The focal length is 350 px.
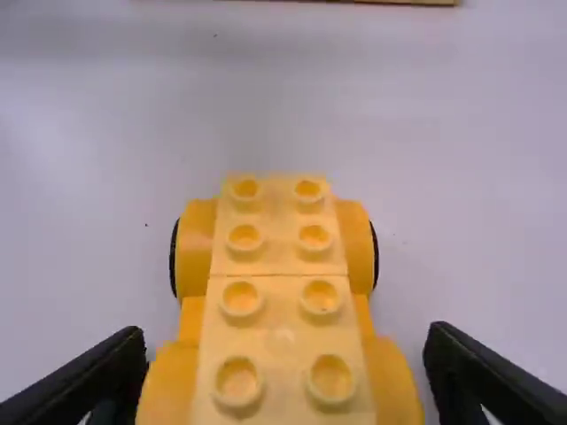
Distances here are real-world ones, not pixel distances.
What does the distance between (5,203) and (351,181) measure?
15.4 centimetres

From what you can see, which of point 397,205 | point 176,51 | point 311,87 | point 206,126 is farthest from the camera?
point 176,51

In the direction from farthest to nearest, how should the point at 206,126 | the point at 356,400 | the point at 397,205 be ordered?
1. the point at 206,126
2. the point at 397,205
3. the point at 356,400

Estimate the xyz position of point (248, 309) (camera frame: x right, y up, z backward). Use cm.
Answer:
(-0.7, -1.9, -7.2)

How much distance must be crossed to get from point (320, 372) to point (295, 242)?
3.1 centimetres

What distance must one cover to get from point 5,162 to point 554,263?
0.248m

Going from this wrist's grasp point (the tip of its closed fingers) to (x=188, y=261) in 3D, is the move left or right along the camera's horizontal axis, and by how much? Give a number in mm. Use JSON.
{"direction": "left", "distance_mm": 27}

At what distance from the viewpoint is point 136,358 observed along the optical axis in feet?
0.294

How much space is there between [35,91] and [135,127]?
8.3 cm

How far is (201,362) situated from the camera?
64 mm

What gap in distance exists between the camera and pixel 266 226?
0.089 meters

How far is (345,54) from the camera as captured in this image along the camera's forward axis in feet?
0.900

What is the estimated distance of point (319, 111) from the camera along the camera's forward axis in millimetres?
211

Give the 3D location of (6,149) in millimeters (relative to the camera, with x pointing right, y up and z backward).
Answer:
(-141, 34, -174)

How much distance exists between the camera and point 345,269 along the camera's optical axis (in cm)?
8.0

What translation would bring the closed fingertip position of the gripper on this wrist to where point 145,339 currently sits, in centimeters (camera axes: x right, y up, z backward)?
(-4.4, -0.4, -1.4)

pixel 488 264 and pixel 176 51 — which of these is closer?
pixel 488 264

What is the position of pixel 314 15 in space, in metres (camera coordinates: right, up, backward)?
(0.030, 0.199, -0.341)

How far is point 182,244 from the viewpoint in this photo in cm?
9.4

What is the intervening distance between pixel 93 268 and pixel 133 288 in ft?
0.061

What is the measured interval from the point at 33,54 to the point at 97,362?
27.7 centimetres

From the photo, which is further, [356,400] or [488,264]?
[488,264]

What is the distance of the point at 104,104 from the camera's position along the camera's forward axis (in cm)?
20.9

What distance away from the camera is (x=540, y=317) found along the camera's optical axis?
0.391 ft

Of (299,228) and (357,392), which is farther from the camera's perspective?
(299,228)

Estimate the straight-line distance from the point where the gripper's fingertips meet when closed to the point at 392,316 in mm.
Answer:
42

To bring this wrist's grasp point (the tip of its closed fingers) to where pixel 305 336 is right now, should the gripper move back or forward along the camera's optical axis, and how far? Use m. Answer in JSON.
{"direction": "back", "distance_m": 0.027}
